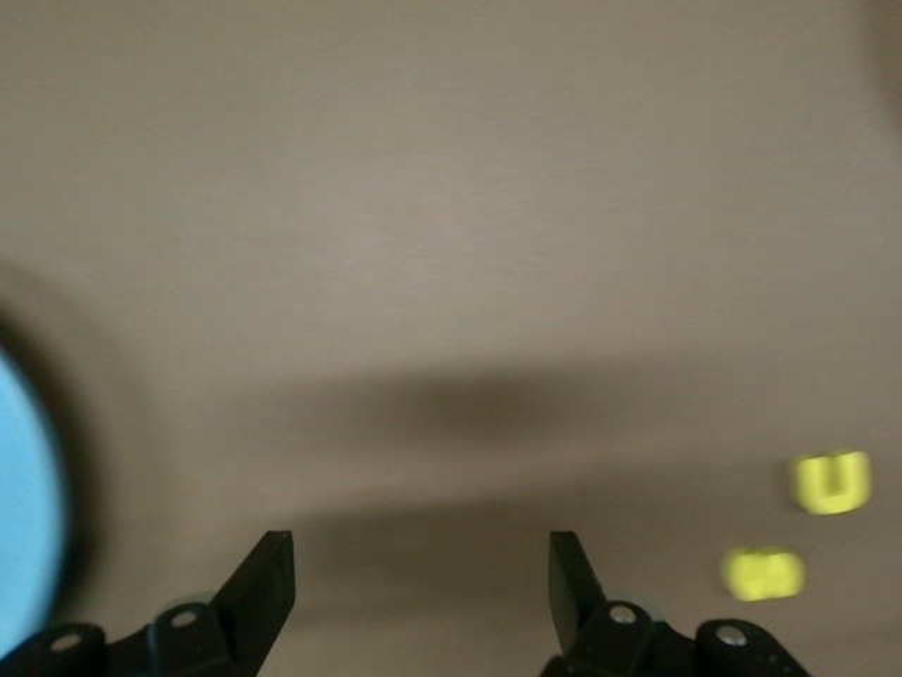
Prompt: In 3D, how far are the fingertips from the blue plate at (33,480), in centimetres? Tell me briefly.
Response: The gap from the gripper tips to the blue plate at (33,480) is around 15.8 cm.

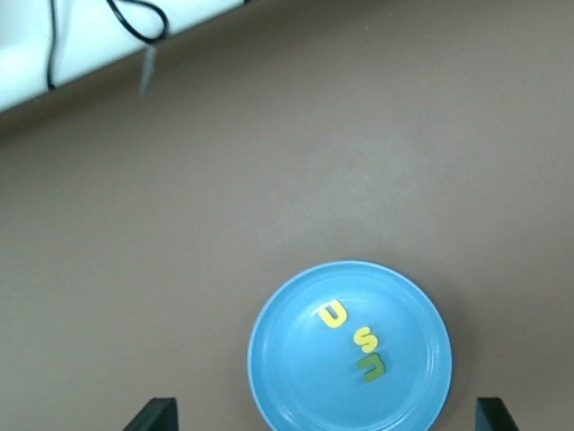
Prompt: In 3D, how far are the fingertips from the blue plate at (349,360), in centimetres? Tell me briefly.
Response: The gap from the gripper tips to the blue plate at (349,360) is around 35.0 cm.

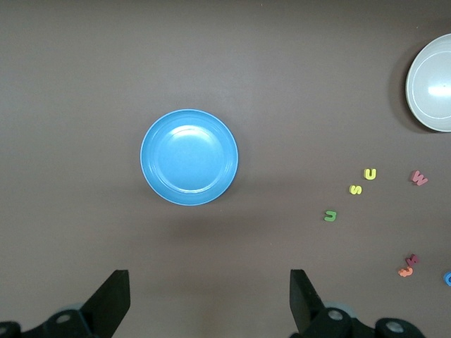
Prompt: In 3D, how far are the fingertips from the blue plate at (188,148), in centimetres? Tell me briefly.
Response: The gap from the gripper tips to the blue plate at (188,148) is around 42.8 cm.

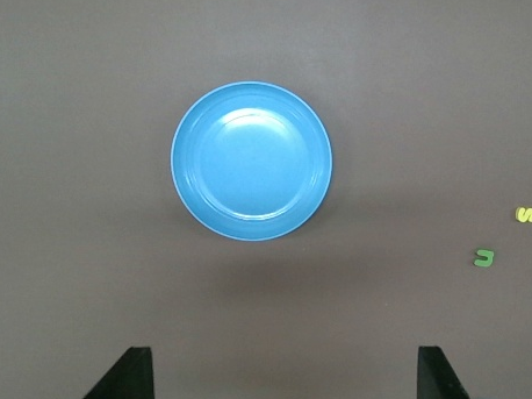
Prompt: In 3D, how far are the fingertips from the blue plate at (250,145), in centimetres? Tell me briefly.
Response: The gap from the gripper tips to the blue plate at (250,145) is around 42.9 cm.

